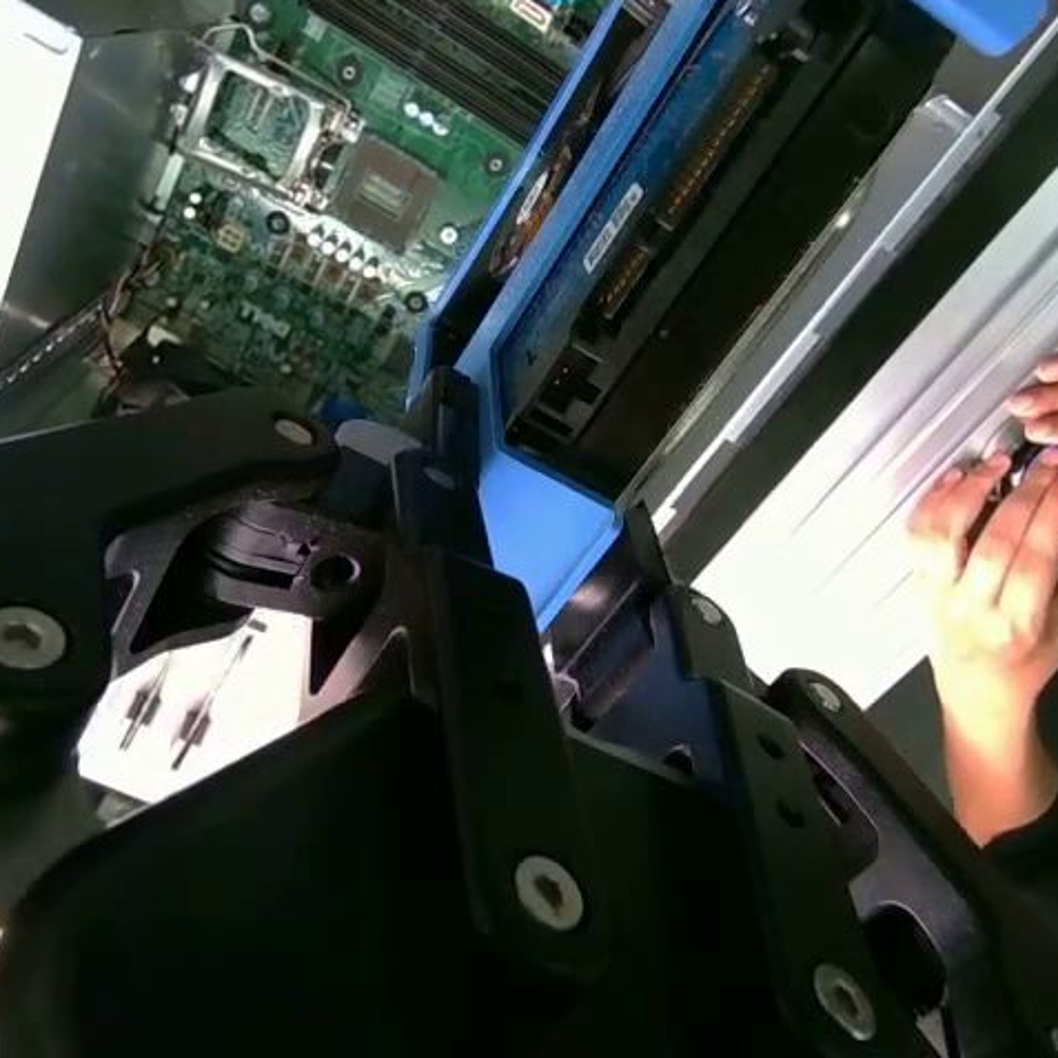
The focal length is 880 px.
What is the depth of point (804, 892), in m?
0.08
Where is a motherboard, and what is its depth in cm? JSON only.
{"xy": [360, 125], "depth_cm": 39.4}
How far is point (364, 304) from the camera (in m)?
0.44
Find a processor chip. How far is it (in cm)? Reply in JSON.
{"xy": [389, 191], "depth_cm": 40.9}
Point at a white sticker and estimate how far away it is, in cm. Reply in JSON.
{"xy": [626, 209], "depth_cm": 13.7}
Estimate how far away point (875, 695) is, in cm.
57.3
